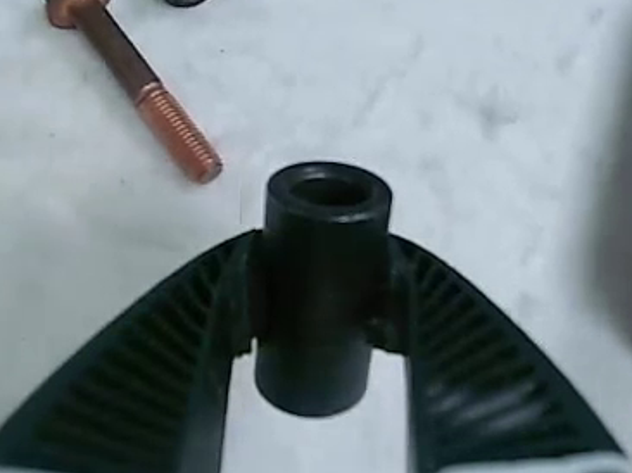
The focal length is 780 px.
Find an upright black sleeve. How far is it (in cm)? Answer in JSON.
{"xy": [322, 283], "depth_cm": 12.1}
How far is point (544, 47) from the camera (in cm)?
24.8
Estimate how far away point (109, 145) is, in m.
0.208
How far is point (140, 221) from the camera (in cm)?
19.7
